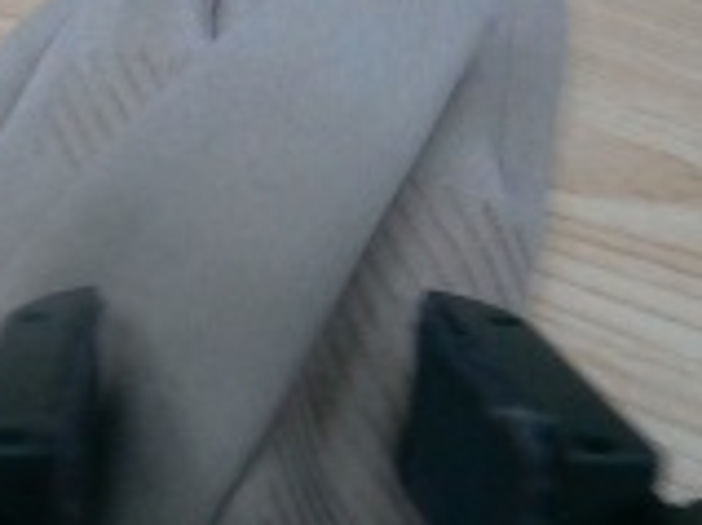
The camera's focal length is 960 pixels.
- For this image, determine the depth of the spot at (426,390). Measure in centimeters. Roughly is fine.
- Roughly 9 cm
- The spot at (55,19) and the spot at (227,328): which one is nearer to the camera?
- The spot at (227,328)
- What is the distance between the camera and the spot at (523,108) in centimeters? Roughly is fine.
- Roughly 14 cm
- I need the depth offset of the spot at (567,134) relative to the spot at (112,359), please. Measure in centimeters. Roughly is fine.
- Roughly 6 cm
